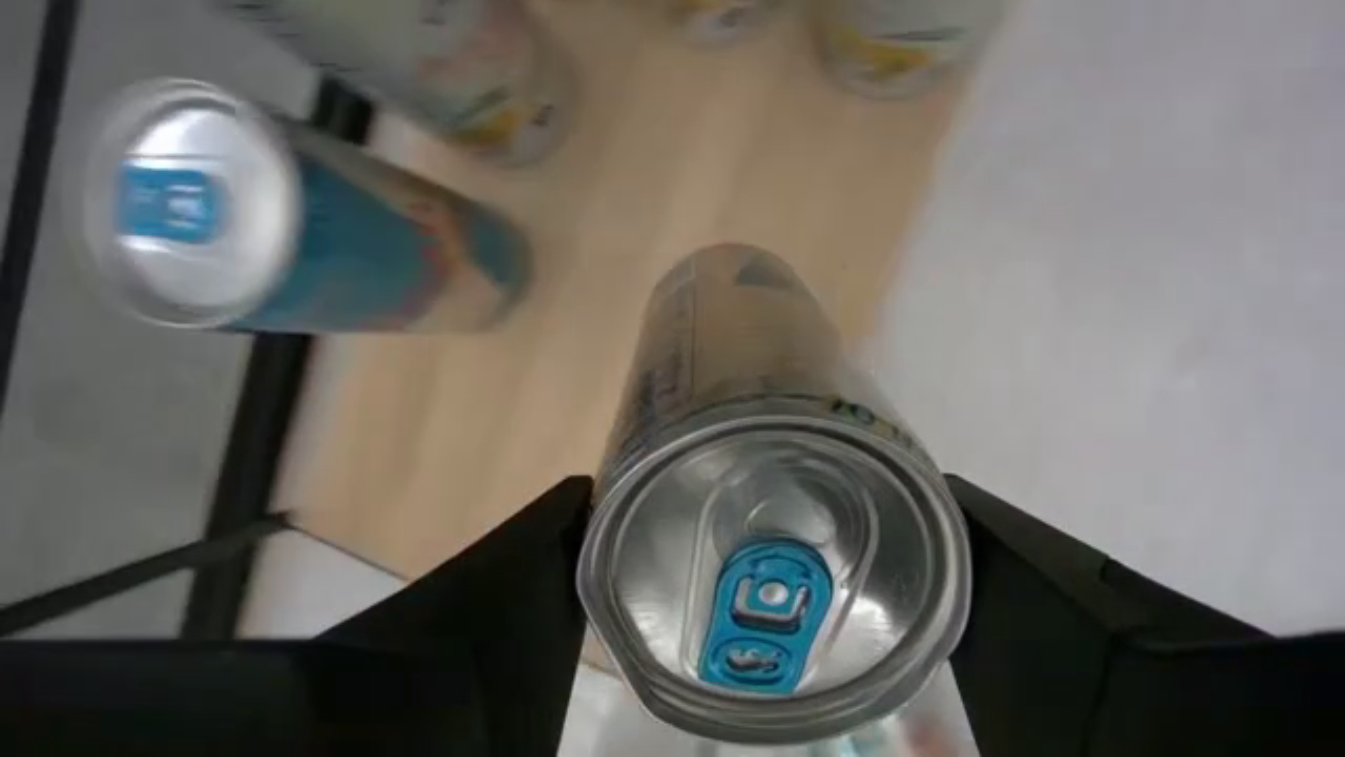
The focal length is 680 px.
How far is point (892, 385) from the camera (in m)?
0.29
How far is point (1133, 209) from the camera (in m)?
0.28
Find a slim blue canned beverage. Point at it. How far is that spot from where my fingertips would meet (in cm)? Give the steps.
Where the fingertips would meet: at (741, 504), depth ≈ 11.0 cm
Slim blue canned beverage: at (734, 400), depth ≈ 8.2 cm
Ahead = object depth - fingertip depth = 8.2 - 11.0 = -2.8 cm
Right of the fingertips ≈ -0.3 cm
Down from the fingertips ≈ -1.7 cm
Distance = √(ahead² + right² + down²) = √((-2.8)² + (-0.3)² + (-1.7)²) = 3.3 cm
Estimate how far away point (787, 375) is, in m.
0.09
